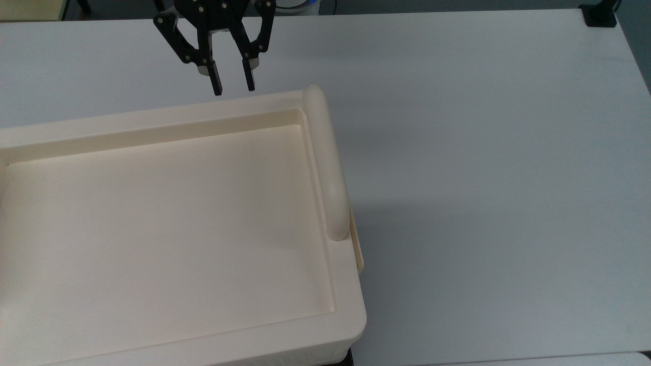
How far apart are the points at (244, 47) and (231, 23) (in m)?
0.030
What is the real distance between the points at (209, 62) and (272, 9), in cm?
9.7
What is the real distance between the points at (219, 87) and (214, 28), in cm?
7.4
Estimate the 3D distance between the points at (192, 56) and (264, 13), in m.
0.098
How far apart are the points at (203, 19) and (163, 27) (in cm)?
4.7
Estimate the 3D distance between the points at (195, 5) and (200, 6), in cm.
1.0
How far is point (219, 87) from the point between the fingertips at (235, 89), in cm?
1.9
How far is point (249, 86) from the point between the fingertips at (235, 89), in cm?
2.3
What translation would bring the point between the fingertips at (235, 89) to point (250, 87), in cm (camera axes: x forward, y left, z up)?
-1.1, -2.1, 0.0
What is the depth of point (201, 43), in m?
0.509
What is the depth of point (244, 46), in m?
0.518
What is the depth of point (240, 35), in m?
0.507
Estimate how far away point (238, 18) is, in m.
0.504
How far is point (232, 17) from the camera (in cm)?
49.7
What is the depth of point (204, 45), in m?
0.512
